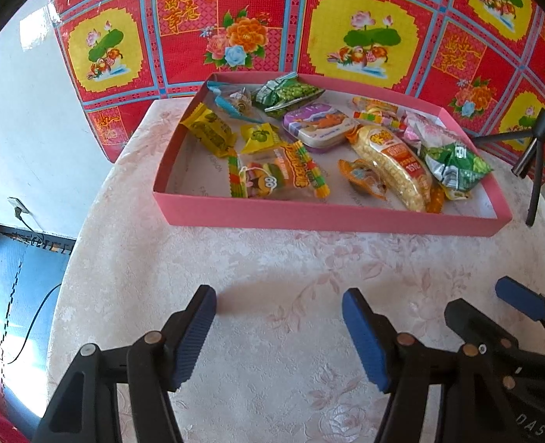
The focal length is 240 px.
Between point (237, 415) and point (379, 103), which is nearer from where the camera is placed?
point (237, 415)

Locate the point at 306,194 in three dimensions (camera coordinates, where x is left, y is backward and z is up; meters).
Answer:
(-0.020, -0.142, 0.016)

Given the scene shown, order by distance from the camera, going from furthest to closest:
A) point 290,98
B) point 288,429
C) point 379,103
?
point 379,103 → point 290,98 → point 288,429

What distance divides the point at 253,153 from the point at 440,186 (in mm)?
159

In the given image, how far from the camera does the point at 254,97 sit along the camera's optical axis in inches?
8.59

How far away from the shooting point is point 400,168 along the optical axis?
158mm

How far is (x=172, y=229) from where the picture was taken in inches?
5.63

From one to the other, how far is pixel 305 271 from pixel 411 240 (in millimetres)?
83

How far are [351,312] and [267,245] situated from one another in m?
0.06

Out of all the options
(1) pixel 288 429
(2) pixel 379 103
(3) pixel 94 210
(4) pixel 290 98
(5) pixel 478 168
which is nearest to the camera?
(1) pixel 288 429

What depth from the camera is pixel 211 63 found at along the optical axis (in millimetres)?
210

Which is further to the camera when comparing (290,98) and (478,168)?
(290,98)

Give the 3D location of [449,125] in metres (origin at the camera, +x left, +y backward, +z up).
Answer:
(-0.212, -0.211, 0.117)

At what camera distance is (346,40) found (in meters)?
0.18

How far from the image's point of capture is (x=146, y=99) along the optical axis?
0.794 feet

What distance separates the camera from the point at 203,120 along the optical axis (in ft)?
0.53

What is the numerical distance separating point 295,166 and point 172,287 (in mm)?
103

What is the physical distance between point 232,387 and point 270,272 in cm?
6.7

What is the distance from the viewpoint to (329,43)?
0.609ft

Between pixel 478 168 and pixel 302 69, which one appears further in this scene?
pixel 302 69

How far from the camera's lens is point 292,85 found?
0.20 m

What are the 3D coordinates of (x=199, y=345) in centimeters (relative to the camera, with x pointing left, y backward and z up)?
(3.1, -8.7, -5.2)

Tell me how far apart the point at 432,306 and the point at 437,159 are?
104 millimetres
